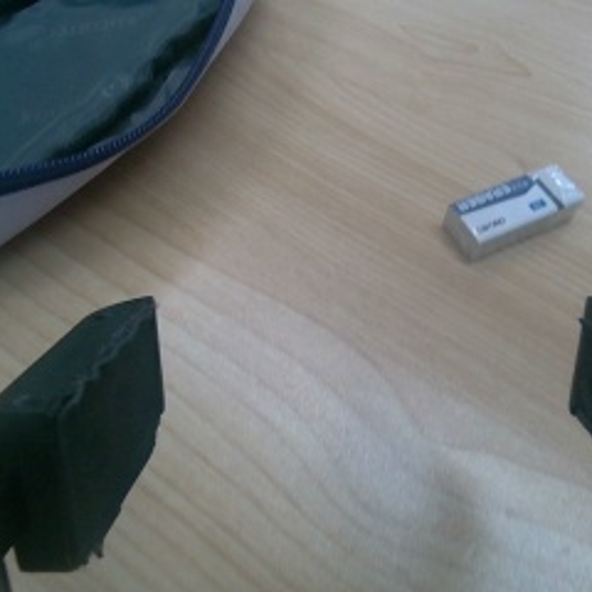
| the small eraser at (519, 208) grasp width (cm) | 2 |
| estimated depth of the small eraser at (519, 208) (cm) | 17 |
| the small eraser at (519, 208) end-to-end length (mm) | 45 |
